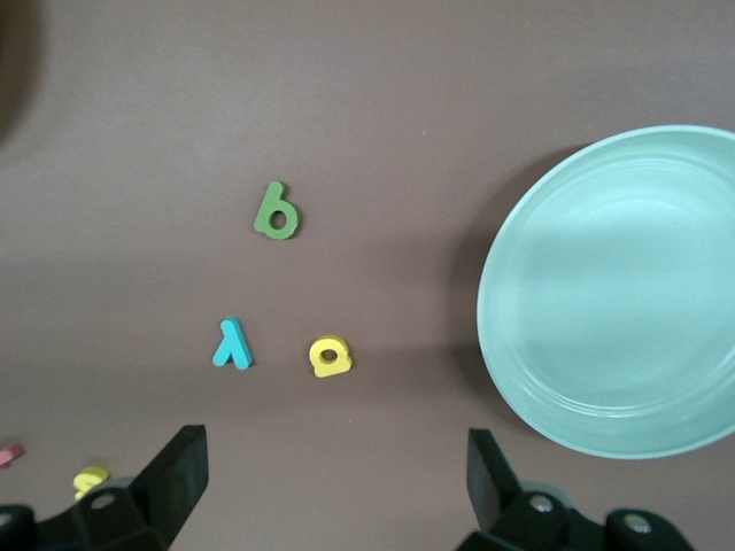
Operator: Before grasping the green plate near column 621, row 292, what lateral and vertical alignment move is needed?
Robot: Move 16.8 cm right and 3.8 cm up.
Operator: How much more forward travel do the fingers need to be level with the green plate near column 621, row 292?
Robot: 11.3 cm forward.
